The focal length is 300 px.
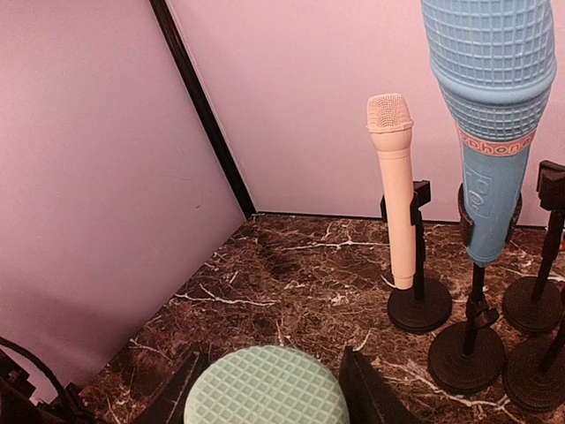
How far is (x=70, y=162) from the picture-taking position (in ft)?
1.781

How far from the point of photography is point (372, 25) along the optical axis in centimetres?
46.1

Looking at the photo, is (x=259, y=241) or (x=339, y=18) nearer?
(x=339, y=18)

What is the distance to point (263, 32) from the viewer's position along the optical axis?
0.585 m

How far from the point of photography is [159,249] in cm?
73.2

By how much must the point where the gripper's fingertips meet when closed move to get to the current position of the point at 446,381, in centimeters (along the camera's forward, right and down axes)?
(21.5, 22.4, 16.7)

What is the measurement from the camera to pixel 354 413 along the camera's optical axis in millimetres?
71

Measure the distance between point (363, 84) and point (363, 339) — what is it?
46.7 centimetres

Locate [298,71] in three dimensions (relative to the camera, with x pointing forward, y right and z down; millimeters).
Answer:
(604, 53, -305)

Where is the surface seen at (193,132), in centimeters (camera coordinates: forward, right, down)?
(80.8, -22.6, -22.3)

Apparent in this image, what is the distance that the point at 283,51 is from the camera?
59.1 cm

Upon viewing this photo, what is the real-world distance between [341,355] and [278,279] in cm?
24.0

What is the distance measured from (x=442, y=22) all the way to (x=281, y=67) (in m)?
0.623

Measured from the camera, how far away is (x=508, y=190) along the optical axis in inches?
4.36

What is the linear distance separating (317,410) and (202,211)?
81.7 centimetres

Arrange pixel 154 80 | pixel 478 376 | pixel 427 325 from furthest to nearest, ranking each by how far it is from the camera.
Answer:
pixel 154 80 → pixel 427 325 → pixel 478 376

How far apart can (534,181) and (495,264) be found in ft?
0.612

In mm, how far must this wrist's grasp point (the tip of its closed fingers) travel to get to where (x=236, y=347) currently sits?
461

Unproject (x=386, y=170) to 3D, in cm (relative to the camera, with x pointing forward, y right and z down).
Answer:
(29.8, 11.6, -4.4)

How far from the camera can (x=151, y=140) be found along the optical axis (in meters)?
0.703

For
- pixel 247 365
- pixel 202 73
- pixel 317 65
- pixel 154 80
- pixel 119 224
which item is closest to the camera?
pixel 247 365

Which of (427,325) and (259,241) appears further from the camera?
(259,241)

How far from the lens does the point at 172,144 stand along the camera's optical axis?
755mm

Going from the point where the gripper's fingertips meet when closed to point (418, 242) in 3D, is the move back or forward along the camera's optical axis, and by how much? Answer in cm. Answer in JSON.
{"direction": "forward", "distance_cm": 24.7}

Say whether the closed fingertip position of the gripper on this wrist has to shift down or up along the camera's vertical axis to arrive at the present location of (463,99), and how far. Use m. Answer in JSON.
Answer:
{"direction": "up", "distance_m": 0.087}

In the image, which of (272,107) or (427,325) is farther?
(272,107)

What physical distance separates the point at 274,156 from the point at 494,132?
2.374 feet
